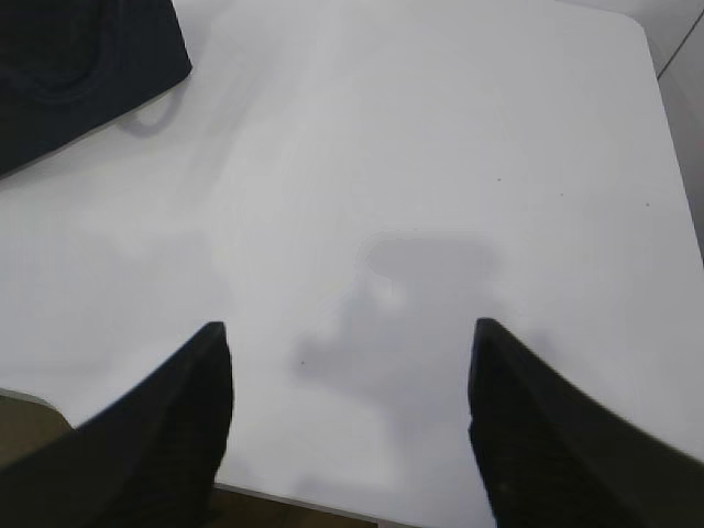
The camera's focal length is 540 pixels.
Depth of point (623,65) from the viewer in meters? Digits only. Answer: 0.590
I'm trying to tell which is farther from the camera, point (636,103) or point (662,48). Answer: point (662,48)
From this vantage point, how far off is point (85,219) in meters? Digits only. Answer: 0.403
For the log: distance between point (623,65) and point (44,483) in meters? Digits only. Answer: 0.659
